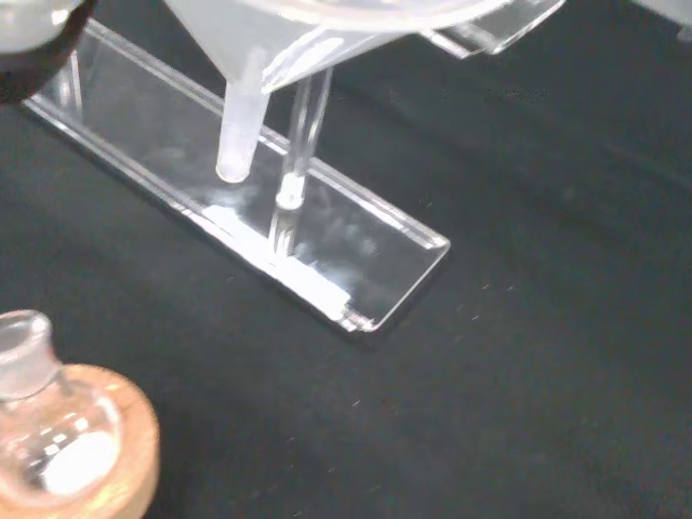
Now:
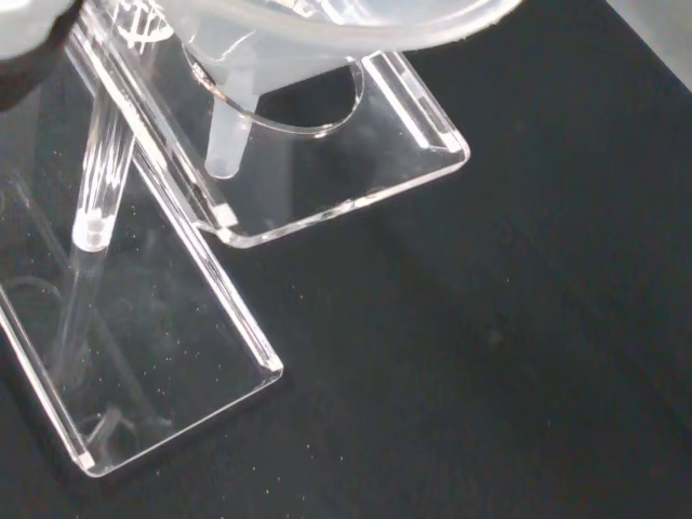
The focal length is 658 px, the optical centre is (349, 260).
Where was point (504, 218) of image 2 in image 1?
[537, 118]
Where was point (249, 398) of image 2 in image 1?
[434, 268]
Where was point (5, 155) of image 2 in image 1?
[208, 167]
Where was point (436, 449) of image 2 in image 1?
[567, 269]
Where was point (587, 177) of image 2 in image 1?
[579, 76]
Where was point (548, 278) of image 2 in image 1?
[586, 148]
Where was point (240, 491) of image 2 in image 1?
[459, 320]
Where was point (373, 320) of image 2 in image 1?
[485, 204]
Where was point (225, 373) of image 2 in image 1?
[412, 256]
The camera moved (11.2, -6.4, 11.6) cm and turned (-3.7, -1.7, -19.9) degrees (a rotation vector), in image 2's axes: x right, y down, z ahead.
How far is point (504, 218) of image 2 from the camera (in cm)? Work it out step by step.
Match in image 1: (537, 118)
Lens distortion: small
Corrected for the turn = (537, 118) rotated by (3.7, 1.7, 19.9) degrees = (606, 150)
Disparity in x = 606 - 504 = 102 px
Pixels from centre = 606 - 349 = 257 px
Depth = (focal length * move right - pixels from centre * move ahead) / disparity = (658 * 11.2 - 257 * 11.6) / 102 = (7369.6 - 2981.2) / 102 = 4388.4 / 102 = 43.0 cm
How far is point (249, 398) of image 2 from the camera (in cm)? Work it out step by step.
Match in image 1: (434, 268)
Lens distortion: small
Corrected for the turn = (434, 268) rotated by (3.7, 1.7, 19.9) degrees = (453, 258)
Disparity in x = 453 - 249 = 204 px
Pixels from centre = 453 - 349 = 104 px
Depth = (focal length * move right - pixels from centre * move ahead) / disparity = (658 * 11.2 - 104 * 11.6) / 204 = (7369.6 - 1206.4) / 204 = 6163.2 / 204 = 30.2 cm
